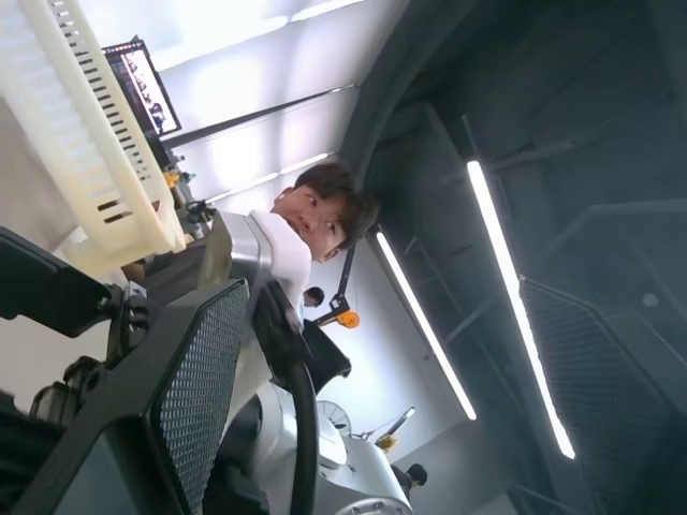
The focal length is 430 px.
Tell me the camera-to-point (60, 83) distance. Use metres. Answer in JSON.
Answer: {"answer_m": 0.237}
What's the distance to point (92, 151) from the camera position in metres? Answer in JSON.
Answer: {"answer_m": 0.256}
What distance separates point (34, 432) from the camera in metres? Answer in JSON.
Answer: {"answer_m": 0.127}
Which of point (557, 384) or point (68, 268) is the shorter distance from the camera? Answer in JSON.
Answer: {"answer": "point (557, 384)"}
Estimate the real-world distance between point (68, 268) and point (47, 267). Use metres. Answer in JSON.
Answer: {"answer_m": 0.007}
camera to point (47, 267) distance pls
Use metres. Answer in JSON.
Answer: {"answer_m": 0.159}
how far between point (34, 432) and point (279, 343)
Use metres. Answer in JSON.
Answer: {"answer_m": 0.082}
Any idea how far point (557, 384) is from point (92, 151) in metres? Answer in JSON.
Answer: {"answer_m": 0.275}
